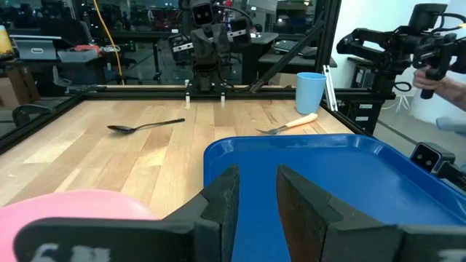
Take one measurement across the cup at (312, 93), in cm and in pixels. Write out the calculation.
Actual size ≈ 7.4 cm
Edges: (295, 92), (322, 94)
Size in the image = sqrt((322 - 295)^2 + (94 - 92)^2) = 27 px
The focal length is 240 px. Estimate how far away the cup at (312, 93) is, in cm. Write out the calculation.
Depth = focal length * actual size / size in the image = 240 * 7.4 / 27 = 65.8 cm
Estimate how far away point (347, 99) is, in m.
0.82
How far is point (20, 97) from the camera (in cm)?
265.8
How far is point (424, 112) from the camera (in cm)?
209.2
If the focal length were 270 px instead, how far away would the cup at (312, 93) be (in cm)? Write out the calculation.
Depth = focal length * actual size / size in the image = 270 * 7.4 / 27 = 74.0 cm
